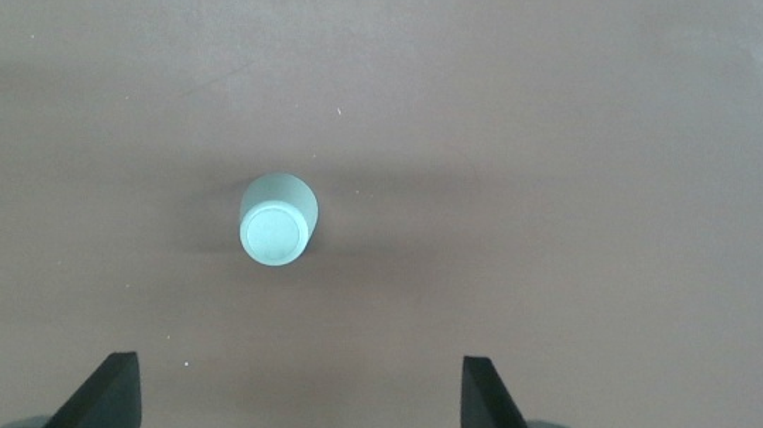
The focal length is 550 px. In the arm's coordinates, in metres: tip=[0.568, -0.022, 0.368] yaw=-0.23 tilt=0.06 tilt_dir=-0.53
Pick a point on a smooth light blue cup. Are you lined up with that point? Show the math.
Smooth light blue cup: pixel (277, 202)
Going straight down, the gripper lands at: (306, 182)
Offset right in the picture ≈ -0.024 m
Offset up in the picture ≈ -0.004 m
Picture right, in the arm's axes = (cos(yaw), sin(yaw)) = (cos(-0.23), sin(-0.23)) = (0.974, -0.228)
Picture up, in the arm's axes = (-sin(yaw), cos(yaw)) = (0.228, 0.974)
Move = offset right × picture right + offset up × picture up = -0.024 × (0.974, -0.228) + (-0.004) × (0.228, 0.974) = (-0.024, 0.002) m
New position = tip + move = (0.568, -0.022) + (-0.024, 0.002) = (0.544, -0.020) m
Distance to move = √((-0.024)² + 0.002²) = 0.024 m
Lined up (within 0.02 m)? 0.024 ≥ 0.02, so no
